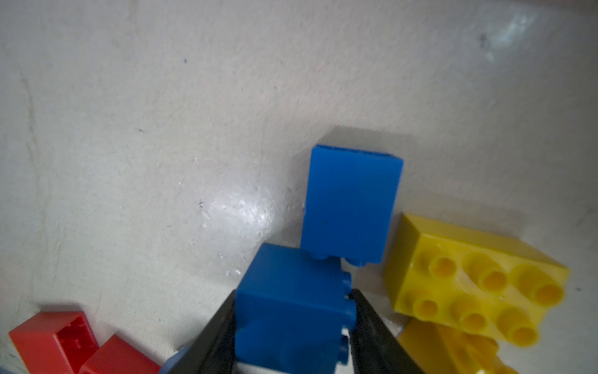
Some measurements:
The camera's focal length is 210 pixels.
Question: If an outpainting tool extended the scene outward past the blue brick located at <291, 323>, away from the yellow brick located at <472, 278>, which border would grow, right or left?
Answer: left

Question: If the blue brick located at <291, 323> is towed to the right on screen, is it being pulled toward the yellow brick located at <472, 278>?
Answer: yes

